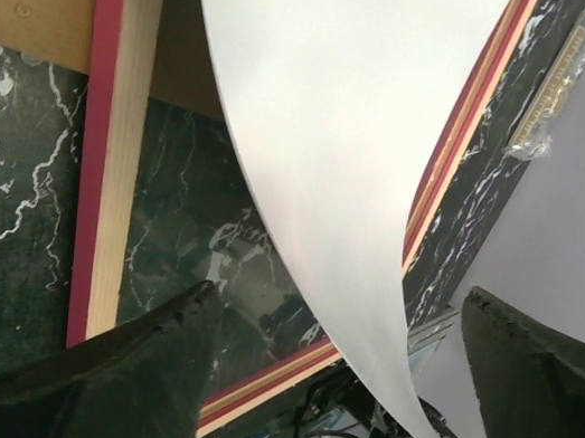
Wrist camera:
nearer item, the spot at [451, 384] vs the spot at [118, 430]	the spot at [118, 430]
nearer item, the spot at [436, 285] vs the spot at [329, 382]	the spot at [329, 382]
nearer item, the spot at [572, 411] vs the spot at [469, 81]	the spot at [572, 411]
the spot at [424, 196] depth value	0.451 m
